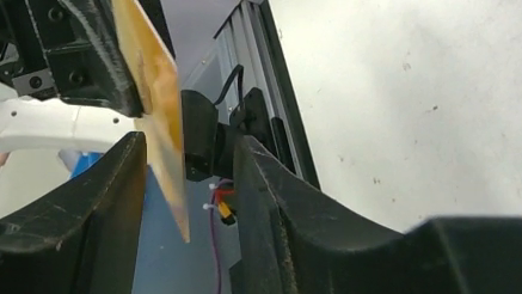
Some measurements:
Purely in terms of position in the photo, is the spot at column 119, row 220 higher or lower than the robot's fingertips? Lower
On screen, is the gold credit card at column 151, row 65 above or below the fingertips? Above
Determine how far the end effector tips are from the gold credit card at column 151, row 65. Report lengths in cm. Approx. 3.4 centimetres
